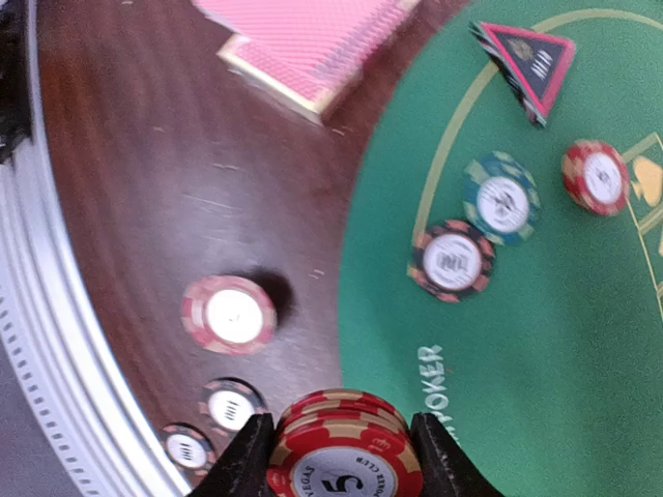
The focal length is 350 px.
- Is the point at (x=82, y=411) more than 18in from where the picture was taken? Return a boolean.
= false
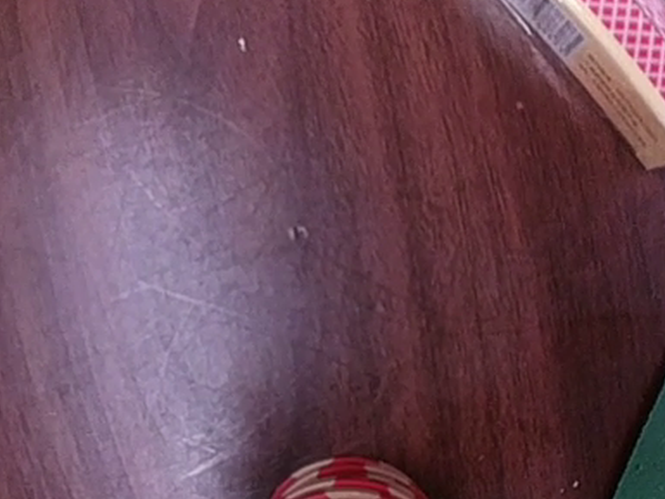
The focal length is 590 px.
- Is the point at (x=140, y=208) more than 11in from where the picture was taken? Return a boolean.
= false
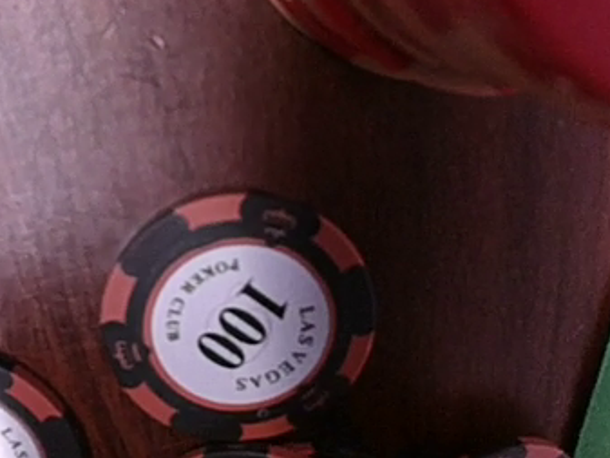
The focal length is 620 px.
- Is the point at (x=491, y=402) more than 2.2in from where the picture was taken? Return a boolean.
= true
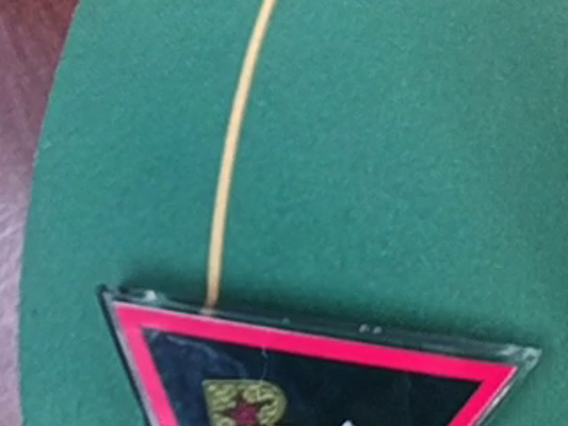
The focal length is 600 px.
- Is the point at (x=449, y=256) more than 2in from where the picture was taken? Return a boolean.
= true
